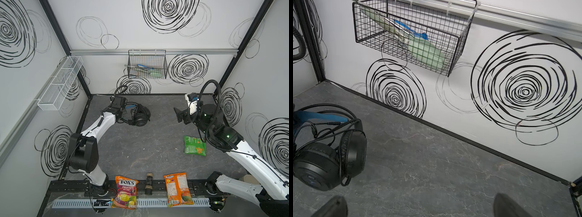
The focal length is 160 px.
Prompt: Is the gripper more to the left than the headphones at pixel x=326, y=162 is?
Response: nope

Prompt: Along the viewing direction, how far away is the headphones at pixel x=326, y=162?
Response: about 0.300 m

